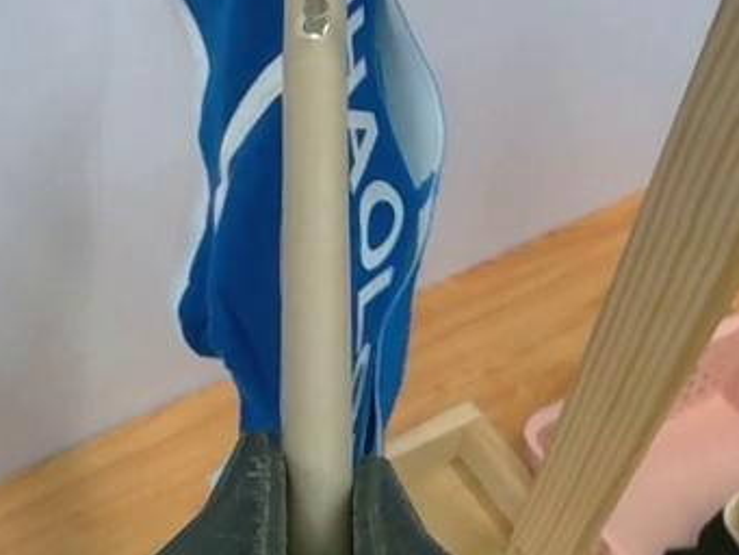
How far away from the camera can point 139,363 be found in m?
0.68

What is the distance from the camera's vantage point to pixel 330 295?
13.5 centimetres

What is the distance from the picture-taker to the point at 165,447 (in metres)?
0.70

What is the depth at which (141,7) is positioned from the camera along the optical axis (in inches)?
19.71

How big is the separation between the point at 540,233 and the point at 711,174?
20.58 inches

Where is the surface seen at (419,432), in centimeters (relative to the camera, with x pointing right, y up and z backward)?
(3.4, -10.9, -65.0)

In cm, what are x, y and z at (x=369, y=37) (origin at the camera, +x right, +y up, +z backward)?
(0.0, 3.9, -15.7)

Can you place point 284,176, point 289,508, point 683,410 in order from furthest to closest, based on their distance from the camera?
point 683,410
point 284,176
point 289,508

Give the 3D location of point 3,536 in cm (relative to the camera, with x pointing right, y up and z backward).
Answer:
(-26.2, -18.5, -64.4)

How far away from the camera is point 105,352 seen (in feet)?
2.13

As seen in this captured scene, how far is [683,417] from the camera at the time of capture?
2.354ft

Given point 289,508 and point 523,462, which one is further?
point 523,462

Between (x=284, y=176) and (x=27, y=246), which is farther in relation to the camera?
(x=27, y=246)

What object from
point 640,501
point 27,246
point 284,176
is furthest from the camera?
point 640,501

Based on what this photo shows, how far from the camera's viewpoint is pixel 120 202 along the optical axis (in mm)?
575

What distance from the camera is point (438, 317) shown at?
78.9 cm

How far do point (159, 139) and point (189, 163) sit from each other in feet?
0.10

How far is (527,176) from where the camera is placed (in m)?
0.79

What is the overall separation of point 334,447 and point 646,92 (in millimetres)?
733

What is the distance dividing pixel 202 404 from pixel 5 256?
0.22 meters

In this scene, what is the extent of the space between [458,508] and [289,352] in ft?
1.81

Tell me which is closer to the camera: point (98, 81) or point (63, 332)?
point (98, 81)

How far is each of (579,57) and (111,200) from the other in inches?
14.55
